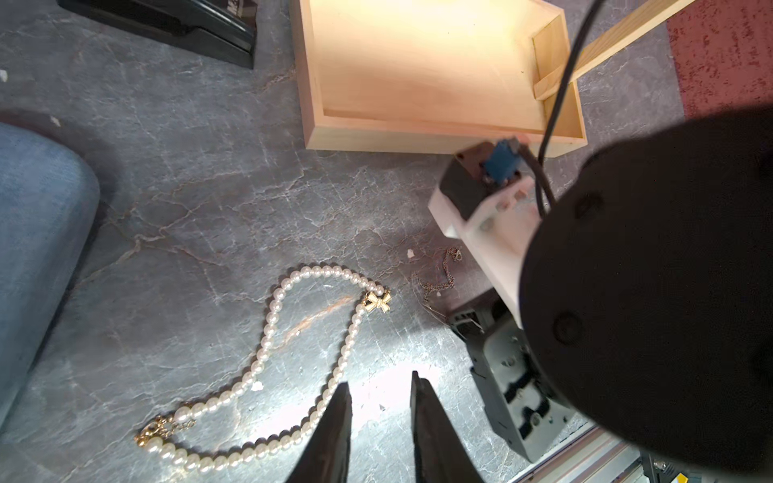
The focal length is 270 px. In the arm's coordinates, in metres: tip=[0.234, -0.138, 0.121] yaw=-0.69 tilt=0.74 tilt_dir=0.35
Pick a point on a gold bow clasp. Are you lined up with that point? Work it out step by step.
Gold bow clasp: pixel (374, 302)
Going straight down, the gripper lands at: (318, 337)
Gap right in the image ≈ 0.040 m
Gap up in the image ≈ 0.022 m
Image right, in the arm's axes = (cos(yaw), sin(yaw)) = (cos(-0.69), sin(-0.69)) = (0.771, -0.637)
Image up, in the arm's axes = (-sin(yaw), cos(yaw)) = (0.637, 0.771)
Move = gap right * image right + gap up * image up = 0.040 * (0.771, -0.637) + 0.022 * (0.637, 0.771) = (0.045, -0.009) m
New position = tip + move = (0.234, -0.138) + (0.045, -0.009) = (0.279, -0.147) m
Distance to move = sqrt(0.045^2 + (-0.009)^2) = 0.046 m
Lined up (within 0.02 m)? 0.046 >= 0.02, so no
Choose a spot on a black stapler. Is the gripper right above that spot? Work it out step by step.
Black stapler: pixel (210, 27)
Going straight down, the gripper lands at: (318, 337)
Gap right in the image ≈ -0.077 m
Gap up in the image ≈ 0.179 m
Image right, in the arm's axes = (cos(yaw), sin(yaw)) = (cos(-0.69), sin(-0.69)) = (0.771, -0.637)
Image up, in the arm's axes = (-sin(yaw), cos(yaw)) = (0.637, 0.771)
Move = gap right * image right + gap up * image up = -0.077 * (0.771, -0.637) + 0.179 * (0.637, 0.771) = (0.055, 0.187) m
New position = tip + move = (0.234, -0.138) + (0.055, 0.187) = (0.289, 0.049) m
Distance to move = sqrt(0.055^2 + 0.187^2) = 0.195 m
Lined up (within 0.02 m)? 0.195 >= 0.02, so no
